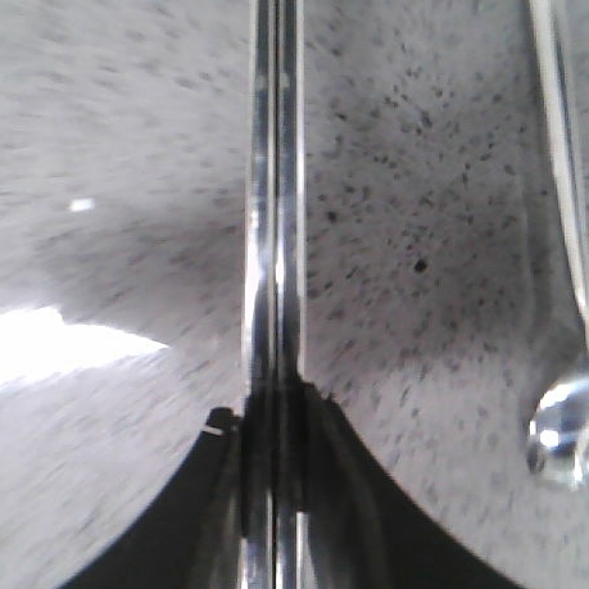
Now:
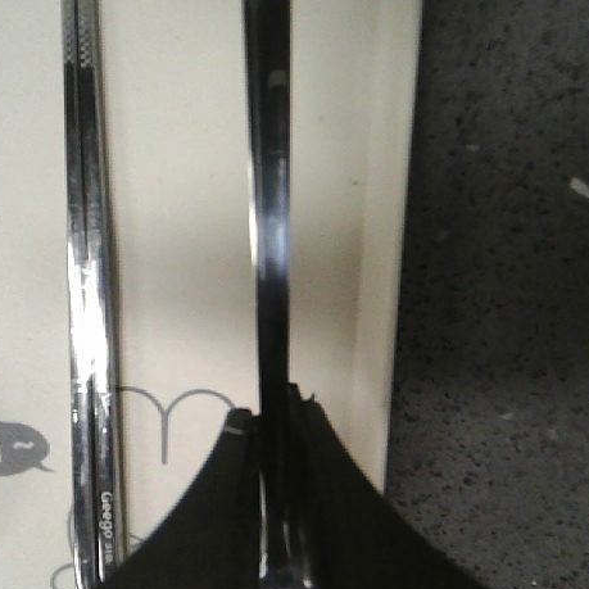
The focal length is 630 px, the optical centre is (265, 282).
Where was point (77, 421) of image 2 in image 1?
out of view
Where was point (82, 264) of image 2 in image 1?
out of view
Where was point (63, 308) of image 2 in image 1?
out of view
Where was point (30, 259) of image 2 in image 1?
out of view
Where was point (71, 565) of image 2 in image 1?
out of view
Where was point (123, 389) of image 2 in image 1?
out of view
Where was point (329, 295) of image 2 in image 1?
out of view
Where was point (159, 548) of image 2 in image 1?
on the gripper
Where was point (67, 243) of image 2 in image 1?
out of view
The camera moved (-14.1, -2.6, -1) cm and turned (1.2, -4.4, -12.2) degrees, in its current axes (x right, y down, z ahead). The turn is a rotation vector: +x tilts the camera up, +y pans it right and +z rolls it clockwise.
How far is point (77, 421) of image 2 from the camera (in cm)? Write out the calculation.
Same point in image 1: out of view, so can't triangulate
Depth ≈ 18.3 cm
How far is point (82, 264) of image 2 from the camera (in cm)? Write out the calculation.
Same point in image 1: out of view, so can't triangulate
Depth ≈ 17.4 cm
